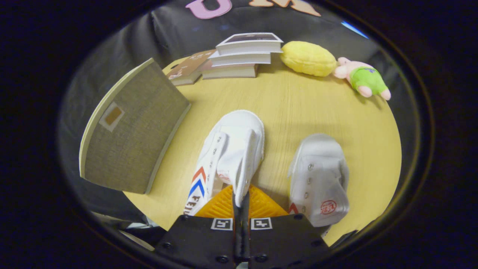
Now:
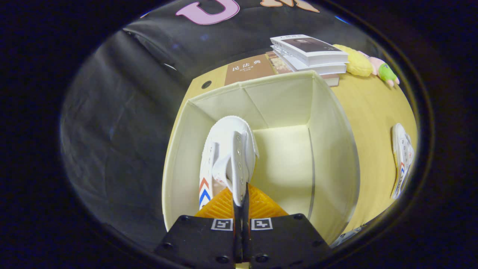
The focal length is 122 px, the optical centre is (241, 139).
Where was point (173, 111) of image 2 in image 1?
hidden
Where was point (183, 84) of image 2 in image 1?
[167, 64]
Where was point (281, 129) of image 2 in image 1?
hidden
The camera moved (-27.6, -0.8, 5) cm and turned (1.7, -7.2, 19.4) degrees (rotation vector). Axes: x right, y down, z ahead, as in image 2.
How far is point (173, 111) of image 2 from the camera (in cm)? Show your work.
Same point in image 1: hidden, so can't triangulate
Depth by eye ≈ 67.1 cm
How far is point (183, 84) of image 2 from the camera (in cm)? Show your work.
Same point in image 1: (167, 64)
Lens distortion: too large to triangulate
Depth by eye ≈ 67.1 cm
